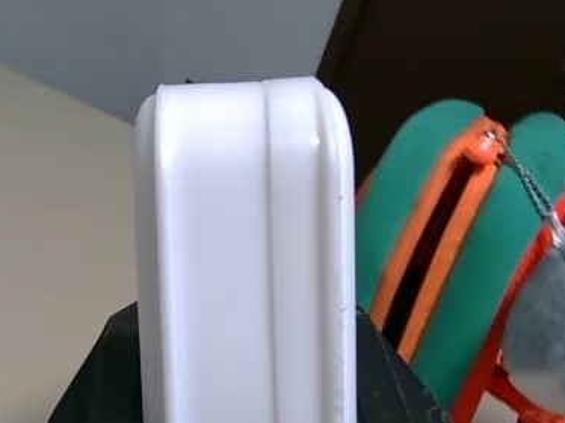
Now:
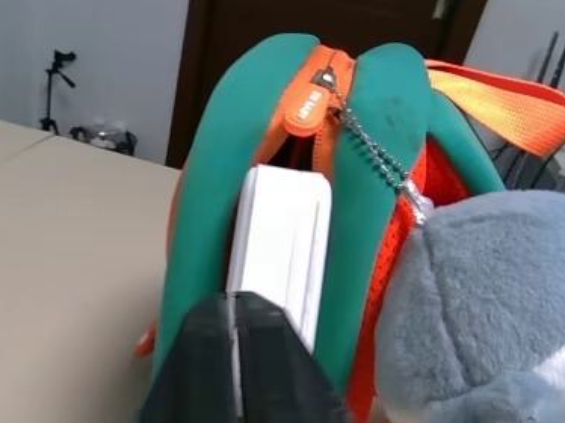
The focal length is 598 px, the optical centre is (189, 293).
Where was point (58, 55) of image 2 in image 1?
hidden
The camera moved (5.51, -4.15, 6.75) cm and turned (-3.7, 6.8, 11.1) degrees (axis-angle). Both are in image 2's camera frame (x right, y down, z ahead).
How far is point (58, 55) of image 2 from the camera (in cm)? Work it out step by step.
Same point in image 1: hidden, so can't triangulate
Estimated depth: about 245.2 cm
